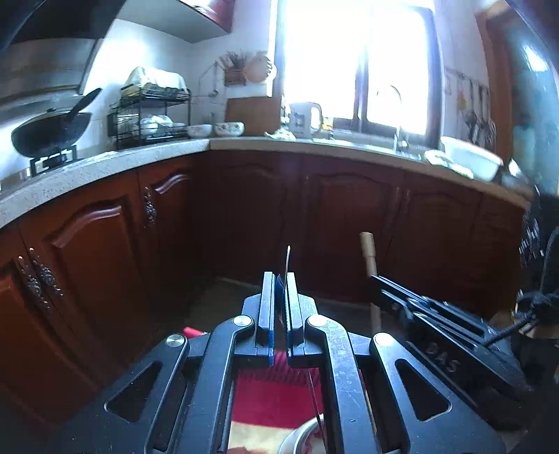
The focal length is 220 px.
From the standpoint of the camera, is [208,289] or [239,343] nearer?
[239,343]

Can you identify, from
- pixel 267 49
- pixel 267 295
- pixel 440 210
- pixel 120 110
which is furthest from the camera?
pixel 267 49

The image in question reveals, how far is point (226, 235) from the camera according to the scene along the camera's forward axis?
3.346 feet

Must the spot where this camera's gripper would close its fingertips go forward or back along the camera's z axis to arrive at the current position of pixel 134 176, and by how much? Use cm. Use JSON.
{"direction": "forward", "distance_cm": 38.7}

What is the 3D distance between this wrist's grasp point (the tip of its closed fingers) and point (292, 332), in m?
0.052

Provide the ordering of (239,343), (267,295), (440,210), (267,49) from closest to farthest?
1. (239,343)
2. (267,295)
3. (440,210)
4. (267,49)

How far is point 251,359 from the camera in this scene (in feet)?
0.234

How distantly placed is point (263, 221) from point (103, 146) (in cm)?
92.9

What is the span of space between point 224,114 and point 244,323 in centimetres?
151.2

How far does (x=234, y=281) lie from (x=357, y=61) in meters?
1.567

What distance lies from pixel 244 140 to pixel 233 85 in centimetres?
76.3

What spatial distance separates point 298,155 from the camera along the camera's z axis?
78.3 centimetres

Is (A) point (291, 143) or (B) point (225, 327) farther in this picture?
(A) point (291, 143)

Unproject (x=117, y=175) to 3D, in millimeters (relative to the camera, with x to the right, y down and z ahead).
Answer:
(-427, -145, 453)

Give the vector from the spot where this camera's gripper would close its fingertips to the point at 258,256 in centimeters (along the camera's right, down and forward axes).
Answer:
(-8.7, 10.0, 89.9)

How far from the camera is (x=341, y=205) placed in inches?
32.39

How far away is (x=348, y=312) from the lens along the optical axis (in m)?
0.998

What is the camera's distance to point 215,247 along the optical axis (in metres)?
1.071

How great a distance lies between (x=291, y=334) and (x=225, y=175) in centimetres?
88.4

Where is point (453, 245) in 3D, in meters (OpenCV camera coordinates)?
(0.797, 0.074, 0.729)

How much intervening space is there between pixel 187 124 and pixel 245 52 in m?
0.639

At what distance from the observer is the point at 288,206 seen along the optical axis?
88.3 centimetres

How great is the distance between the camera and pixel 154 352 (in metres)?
0.062

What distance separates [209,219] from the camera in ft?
3.293

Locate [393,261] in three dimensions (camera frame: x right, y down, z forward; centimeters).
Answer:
(51.8, 14.5, 85.1)

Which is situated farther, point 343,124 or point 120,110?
point 343,124

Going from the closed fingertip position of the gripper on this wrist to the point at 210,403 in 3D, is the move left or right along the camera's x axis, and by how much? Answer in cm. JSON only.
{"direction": "left", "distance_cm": 1.8}
